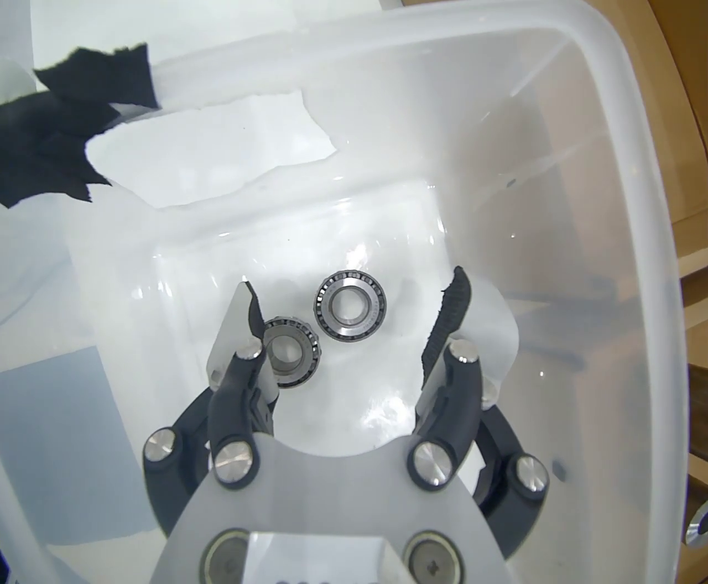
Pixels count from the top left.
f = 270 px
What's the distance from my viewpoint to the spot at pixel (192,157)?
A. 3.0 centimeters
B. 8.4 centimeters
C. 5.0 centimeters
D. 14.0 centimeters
B. 8.4 centimeters
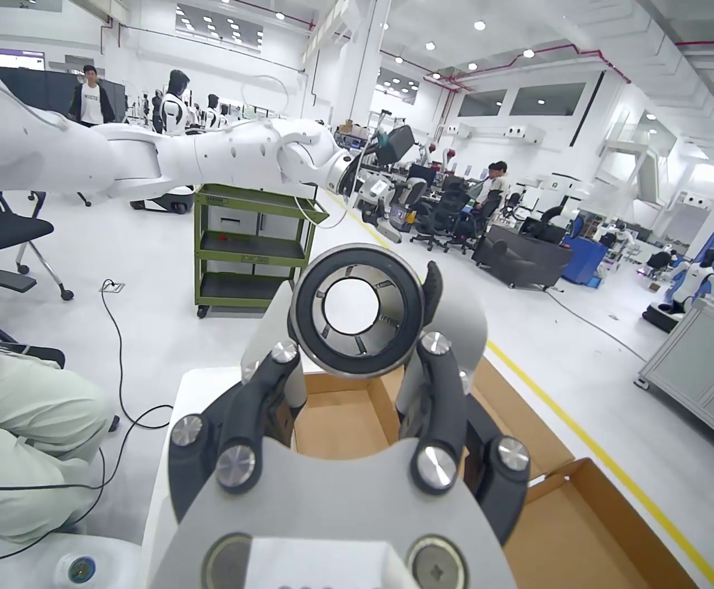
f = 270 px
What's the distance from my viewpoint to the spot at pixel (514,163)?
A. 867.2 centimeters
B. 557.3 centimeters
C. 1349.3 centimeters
B. 557.3 centimeters
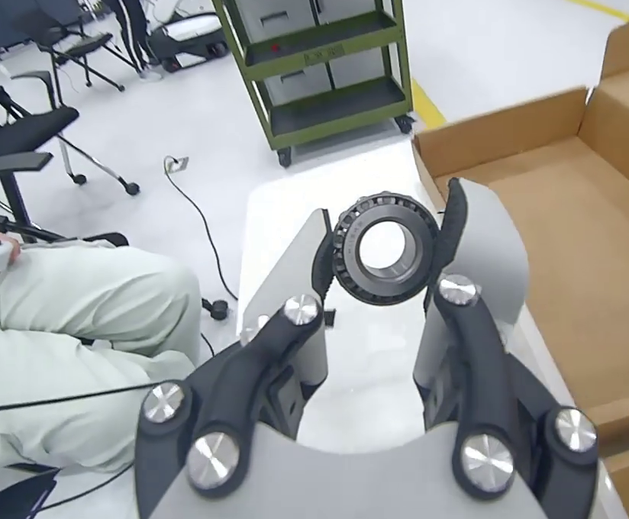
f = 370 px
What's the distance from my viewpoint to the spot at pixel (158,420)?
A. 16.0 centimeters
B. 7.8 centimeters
B. 7.8 centimeters
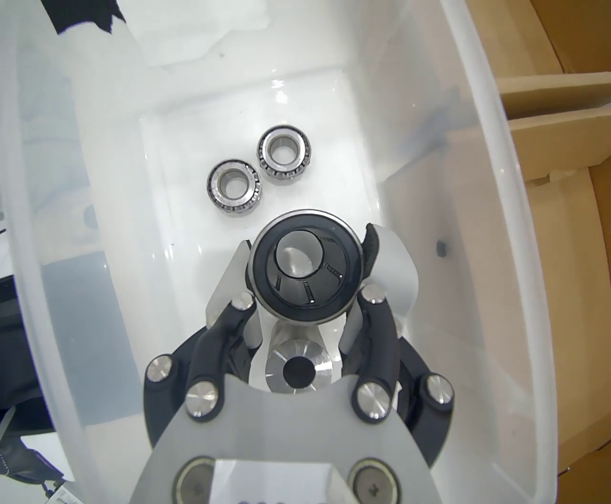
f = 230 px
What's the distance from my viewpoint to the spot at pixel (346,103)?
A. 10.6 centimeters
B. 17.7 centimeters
B. 17.7 centimeters
